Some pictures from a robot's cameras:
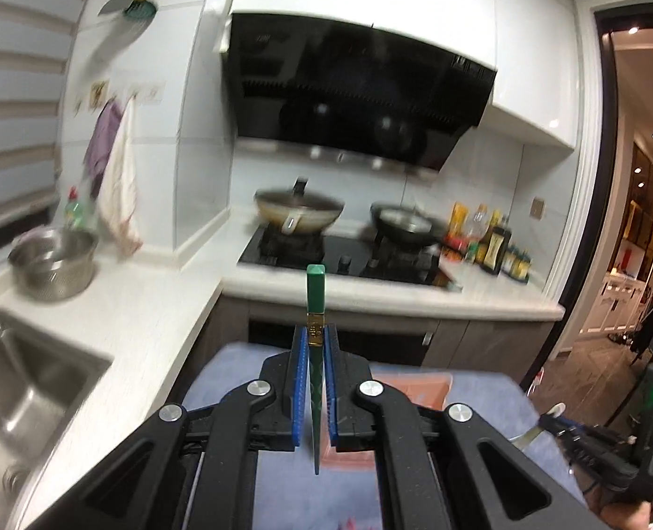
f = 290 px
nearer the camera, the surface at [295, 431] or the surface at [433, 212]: The surface at [295, 431].
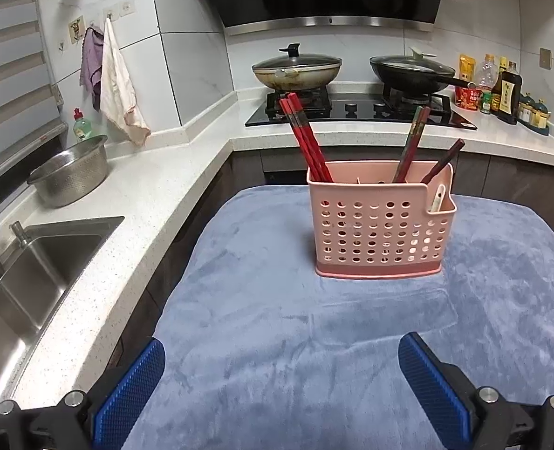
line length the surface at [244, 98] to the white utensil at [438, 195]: 1135 mm.
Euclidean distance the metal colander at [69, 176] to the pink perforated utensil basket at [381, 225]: 712 mm.
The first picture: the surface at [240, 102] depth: 932 mm.
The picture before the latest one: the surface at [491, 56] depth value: 690 mm.
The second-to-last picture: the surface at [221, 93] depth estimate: 823 mm.
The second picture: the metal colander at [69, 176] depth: 584 mm.
